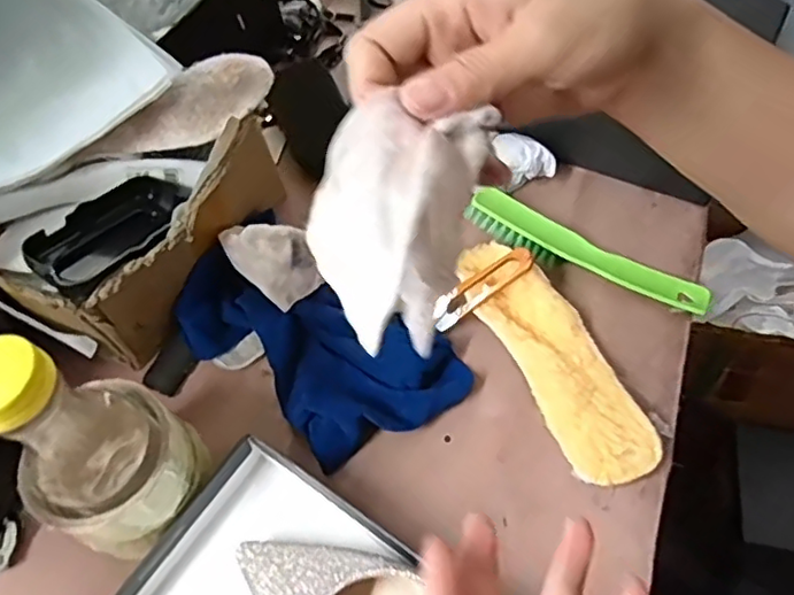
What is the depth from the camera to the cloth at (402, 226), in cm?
23.1
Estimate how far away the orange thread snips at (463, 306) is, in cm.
49.9
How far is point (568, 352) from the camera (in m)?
0.46
